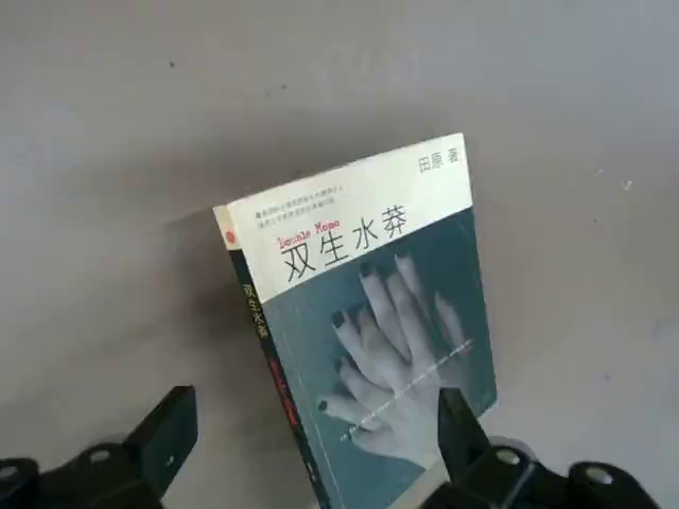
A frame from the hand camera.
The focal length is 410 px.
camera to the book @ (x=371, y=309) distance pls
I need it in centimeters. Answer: 24 centimetres.
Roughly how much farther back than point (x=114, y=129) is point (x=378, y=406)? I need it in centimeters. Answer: 6 centimetres.
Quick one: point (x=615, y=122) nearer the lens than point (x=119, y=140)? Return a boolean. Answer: False
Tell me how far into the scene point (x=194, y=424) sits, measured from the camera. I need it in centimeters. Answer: 14 centimetres.
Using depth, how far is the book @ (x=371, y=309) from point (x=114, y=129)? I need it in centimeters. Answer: 16 centimetres.
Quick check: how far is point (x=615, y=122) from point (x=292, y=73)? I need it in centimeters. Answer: 29 centimetres.
